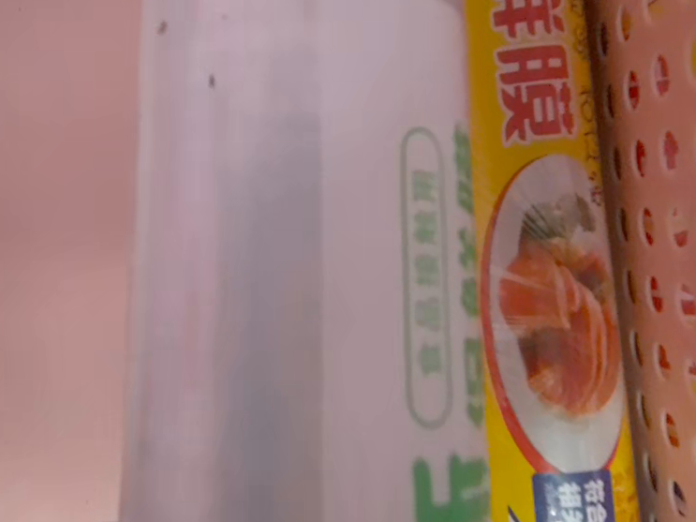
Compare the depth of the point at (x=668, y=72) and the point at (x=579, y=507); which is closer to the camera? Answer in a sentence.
Between the point at (x=668, y=72) and the point at (x=579, y=507), the one more in the foreground is the point at (x=668, y=72).

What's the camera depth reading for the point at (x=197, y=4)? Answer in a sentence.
The depth of the point at (x=197, y=4) is 8.4 cm.

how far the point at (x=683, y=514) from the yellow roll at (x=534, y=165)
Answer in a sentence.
The actual distance between the point at (x=683, y=514) and the yellow roll at (x=534, y=165) is close to 8.3 cm.

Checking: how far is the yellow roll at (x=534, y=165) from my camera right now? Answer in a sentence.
The picture puts the yellow roll at (x=534, y=165) at a depth of 15.4 cm.

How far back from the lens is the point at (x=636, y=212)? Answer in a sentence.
The picture puts the point at (x=636, y=212) at a depth of 16.0 cm.

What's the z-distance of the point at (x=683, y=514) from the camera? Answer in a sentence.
Relative to the camera, the point at (x=683, y=514) sits at a depth of 15.9 cm.

